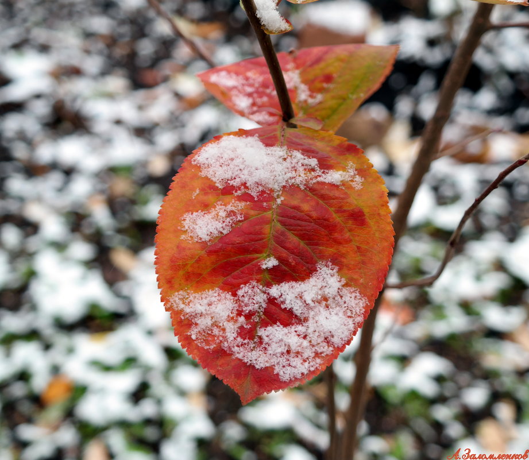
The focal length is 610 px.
### If you measured from the camera, would the brown branch at (460, 228) or the large red leaf at (271, 254) be closer?
The nearer one is the large red leaf.

### What's the distance between the brown branch at (460, 228) and the large red leaf at (271, 254)?
Close to 0.069 metres.

### Where along the depth axis is the smaller red leaf at (305, 82), counting from the camera?
About 0.165 metres.

### Find the depth of the spot at pixel (230, 239).
The camera is 0.127 metres from the spot at pixel (230, 239).

### what is distance of the spot at pixel (264, 318) to the camera
0.125 metres.

### the spot at pixel (325, 170) vs the spot at pixel (302, 61), which is further away
That's the spot at pixel (302, 61).

### What's the spatial distance between the smaller red leaf at (305, 82) and the spot at pixel (302, 61)?
Just about 0.008 metres.

